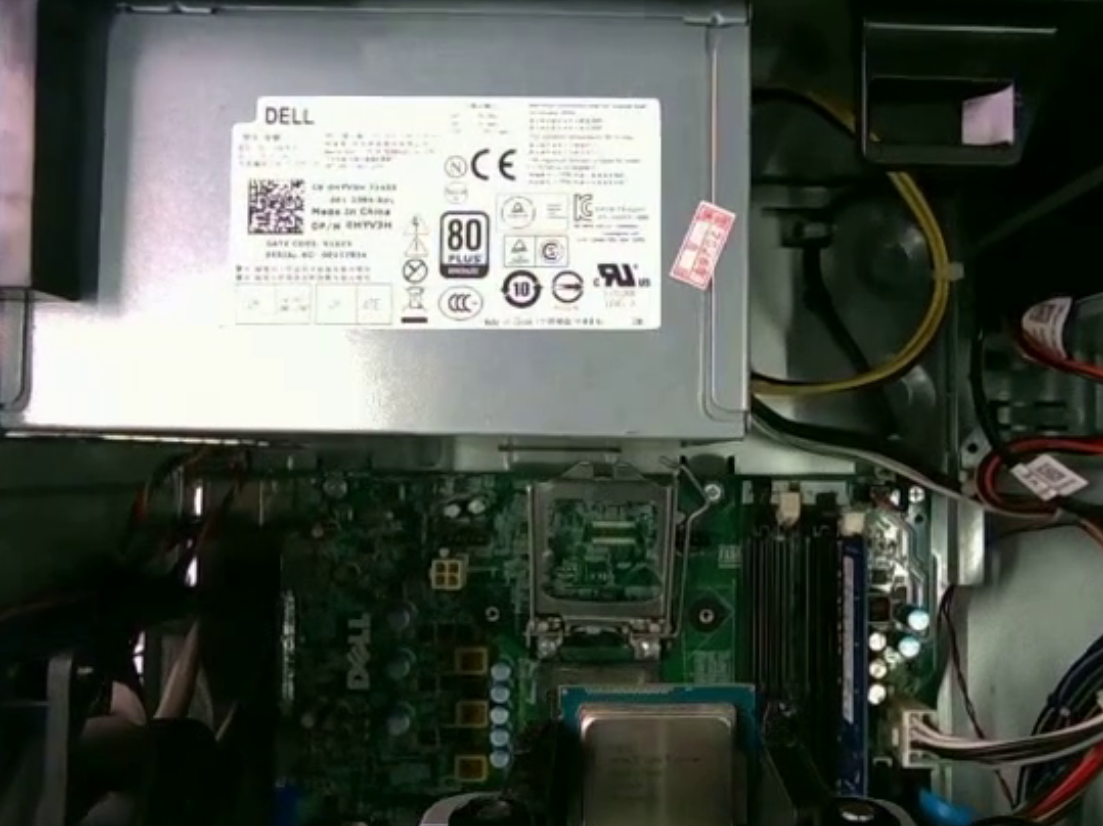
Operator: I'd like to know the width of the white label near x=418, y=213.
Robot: 1.6 inches
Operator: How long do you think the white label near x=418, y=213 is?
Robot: 3.0 inches
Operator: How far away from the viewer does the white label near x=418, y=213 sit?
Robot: 5.7 inches
